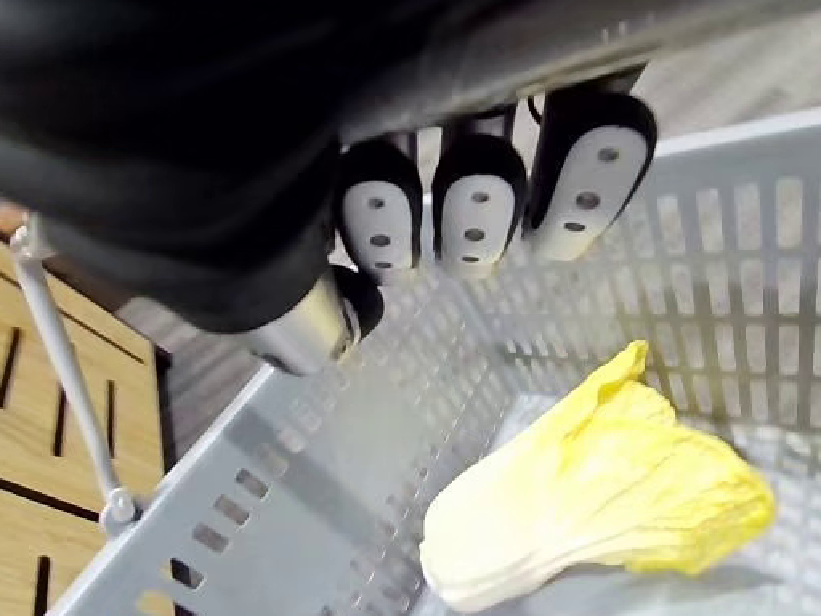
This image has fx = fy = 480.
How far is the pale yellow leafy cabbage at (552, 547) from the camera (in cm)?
24.5
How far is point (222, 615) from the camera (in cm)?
23.5
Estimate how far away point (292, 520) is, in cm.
26.0
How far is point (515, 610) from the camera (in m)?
0.29
